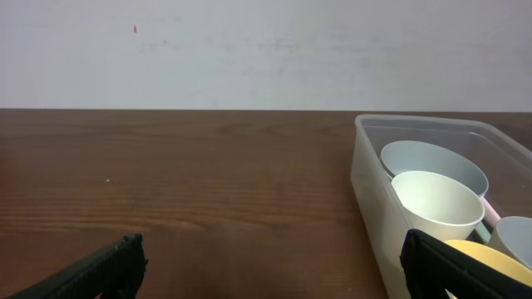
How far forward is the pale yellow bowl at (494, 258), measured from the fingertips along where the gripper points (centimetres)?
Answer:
Roughly 6.9 cm
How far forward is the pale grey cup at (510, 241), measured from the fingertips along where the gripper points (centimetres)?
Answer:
Roughly 8.6 cm
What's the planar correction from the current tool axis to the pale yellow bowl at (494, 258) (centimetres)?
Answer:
16.5 cm to the right / 8.4 cm down
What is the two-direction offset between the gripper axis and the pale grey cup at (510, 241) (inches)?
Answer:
7.5 in to the right / 3.3 in down
